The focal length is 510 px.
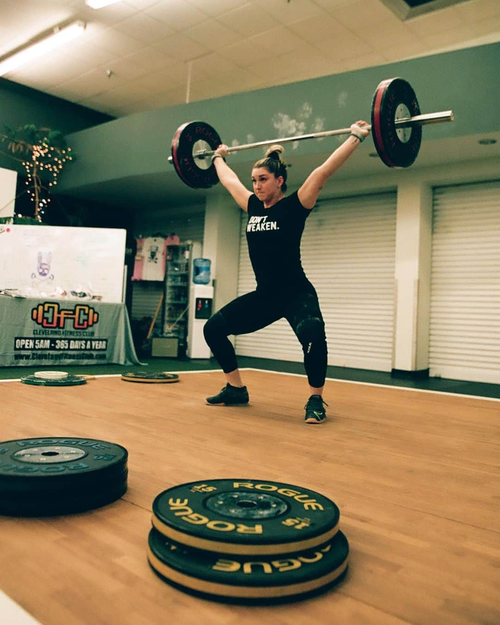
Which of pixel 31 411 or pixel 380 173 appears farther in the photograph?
pixel 380 173

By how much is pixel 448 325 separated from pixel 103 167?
5.10 meters

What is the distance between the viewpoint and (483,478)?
1.64 m

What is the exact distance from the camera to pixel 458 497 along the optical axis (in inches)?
56.5

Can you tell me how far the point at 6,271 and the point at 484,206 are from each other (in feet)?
17.0

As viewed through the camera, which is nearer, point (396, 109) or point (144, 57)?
point (396, 109)

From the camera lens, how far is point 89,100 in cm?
843

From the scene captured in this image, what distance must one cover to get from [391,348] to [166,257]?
359 centimetres

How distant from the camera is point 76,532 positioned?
1.09 metres

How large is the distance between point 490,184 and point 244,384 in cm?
385

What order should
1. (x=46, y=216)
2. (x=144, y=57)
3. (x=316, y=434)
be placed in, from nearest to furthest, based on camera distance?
(x=316, y=434) < (x=144, y=57) < (x=46, y=216)

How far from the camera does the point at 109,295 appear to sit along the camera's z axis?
5324 mm

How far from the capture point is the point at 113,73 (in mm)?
7434

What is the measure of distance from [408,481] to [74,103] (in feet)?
28.7

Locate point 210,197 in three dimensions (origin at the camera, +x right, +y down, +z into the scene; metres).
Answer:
(-0.60, -1.74, 7.76)

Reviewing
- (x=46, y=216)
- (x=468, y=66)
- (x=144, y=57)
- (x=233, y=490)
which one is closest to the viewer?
(x=233, y=490)

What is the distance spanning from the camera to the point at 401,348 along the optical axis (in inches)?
233

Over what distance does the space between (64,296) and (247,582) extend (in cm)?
450

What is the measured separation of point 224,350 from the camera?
2.78 metres

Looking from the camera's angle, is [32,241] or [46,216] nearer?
[32,241]

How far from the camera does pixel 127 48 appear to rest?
6.64 meters

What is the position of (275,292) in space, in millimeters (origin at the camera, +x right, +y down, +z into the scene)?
(129, -101, 2566)

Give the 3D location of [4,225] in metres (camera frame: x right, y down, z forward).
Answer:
(-2.41, -0.85, 5.02)
